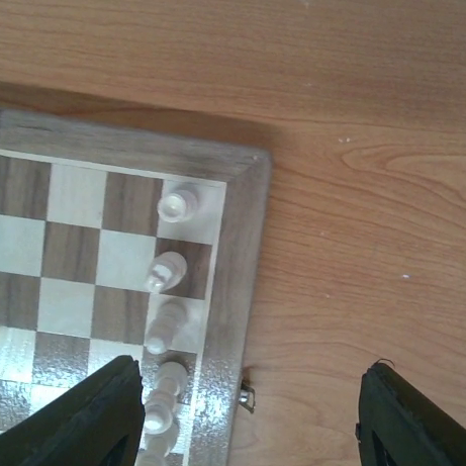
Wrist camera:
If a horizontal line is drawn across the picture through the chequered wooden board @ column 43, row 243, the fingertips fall below it.
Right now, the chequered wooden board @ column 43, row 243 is 16.3 cm from the gripper tips.
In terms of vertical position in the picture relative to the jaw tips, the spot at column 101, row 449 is further down.
